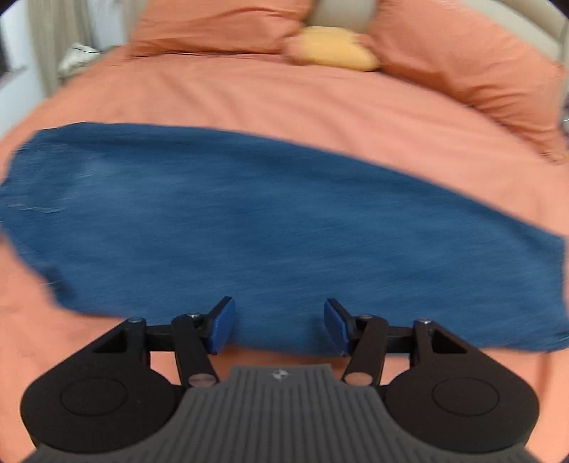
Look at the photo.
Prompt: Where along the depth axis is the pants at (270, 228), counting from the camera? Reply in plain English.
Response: Close to 6.8 inches.

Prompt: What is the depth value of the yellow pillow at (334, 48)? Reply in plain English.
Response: It's about 18.9 inches away.

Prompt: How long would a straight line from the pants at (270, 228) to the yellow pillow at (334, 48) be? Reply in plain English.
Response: Approximately 21.2 inches.

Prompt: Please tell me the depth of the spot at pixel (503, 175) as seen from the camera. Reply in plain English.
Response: The depth is 11.2 inches.

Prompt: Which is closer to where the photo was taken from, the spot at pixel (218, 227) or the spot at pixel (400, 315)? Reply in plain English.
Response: Should be the spot at pixel (400, 315).

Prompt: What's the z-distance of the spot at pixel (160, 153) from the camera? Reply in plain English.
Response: Approximately 7.7 inches.

